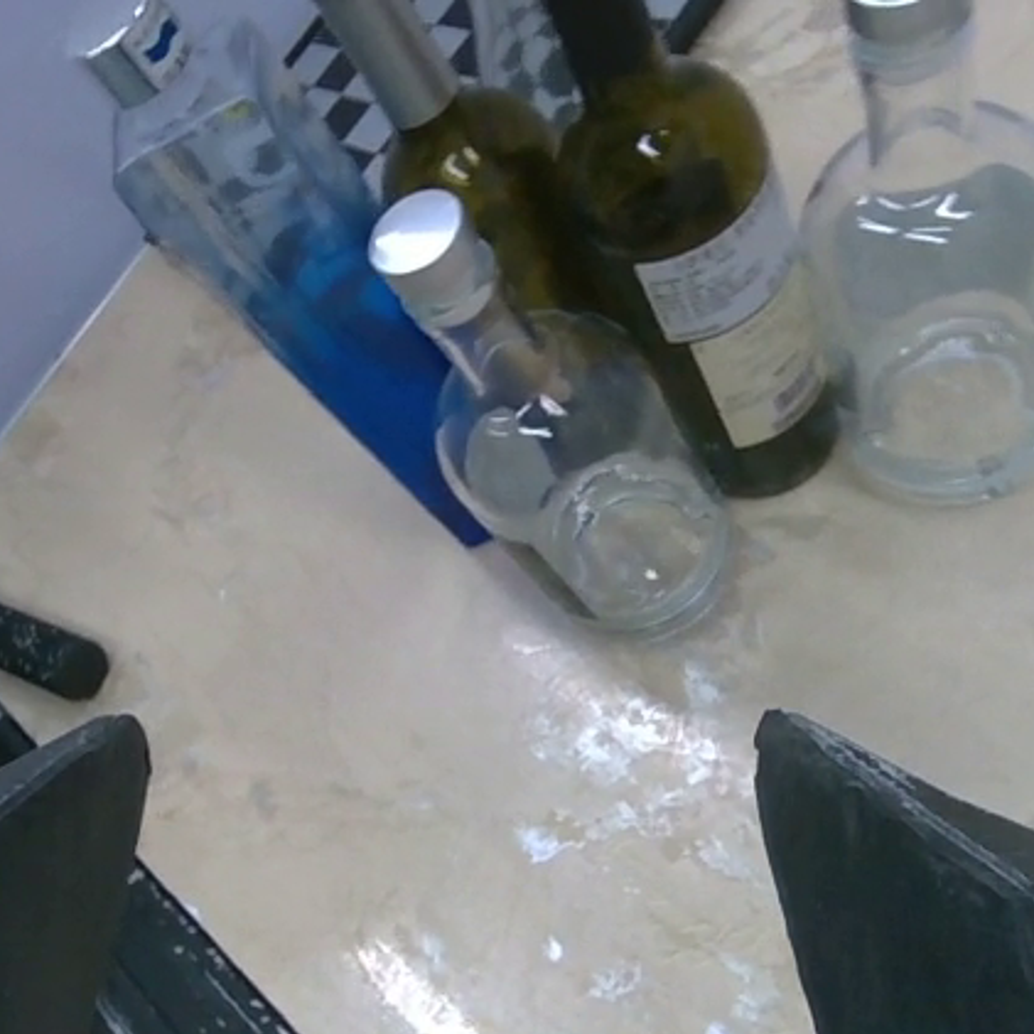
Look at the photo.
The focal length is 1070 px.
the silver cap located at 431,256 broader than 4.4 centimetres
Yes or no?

no

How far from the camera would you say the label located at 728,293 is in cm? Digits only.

38.0

